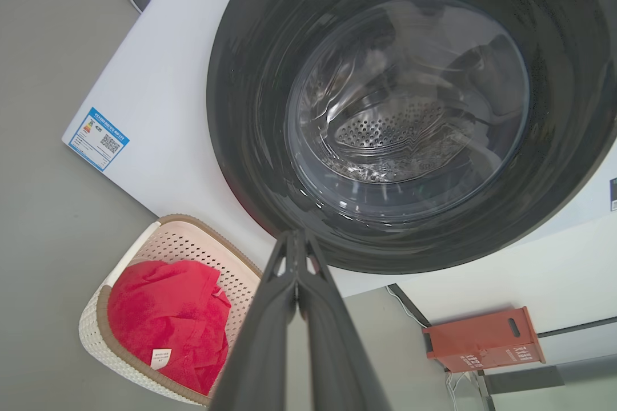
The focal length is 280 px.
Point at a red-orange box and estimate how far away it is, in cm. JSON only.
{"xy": [487, 341], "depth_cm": 123.6}
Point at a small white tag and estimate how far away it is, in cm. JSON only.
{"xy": [161, 354], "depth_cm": 40.0}
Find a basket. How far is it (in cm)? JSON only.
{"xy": [177, 238], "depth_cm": 49.3}
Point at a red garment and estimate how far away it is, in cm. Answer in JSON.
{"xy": [169, 304], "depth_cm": 43.6}
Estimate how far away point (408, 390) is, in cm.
107.7
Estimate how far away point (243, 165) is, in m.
0.410
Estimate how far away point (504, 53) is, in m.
0.292
